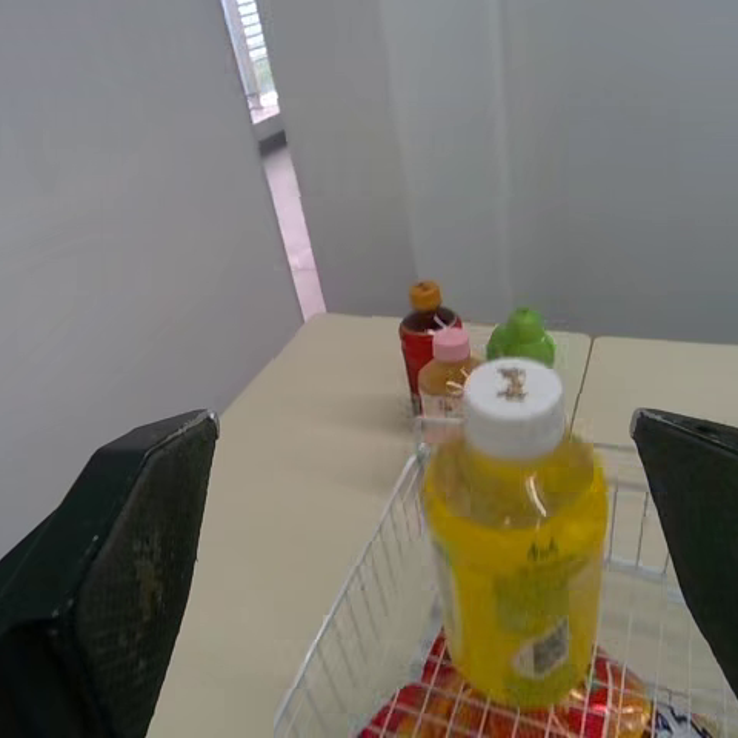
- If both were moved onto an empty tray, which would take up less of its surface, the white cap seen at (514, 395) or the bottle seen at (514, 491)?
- The white cap
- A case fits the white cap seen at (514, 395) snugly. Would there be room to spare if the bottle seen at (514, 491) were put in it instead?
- No
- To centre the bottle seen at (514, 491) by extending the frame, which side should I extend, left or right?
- Right
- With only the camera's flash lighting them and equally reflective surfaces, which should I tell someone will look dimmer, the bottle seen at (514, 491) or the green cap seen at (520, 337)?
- The green cap
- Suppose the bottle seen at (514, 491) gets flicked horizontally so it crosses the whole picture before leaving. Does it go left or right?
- Left
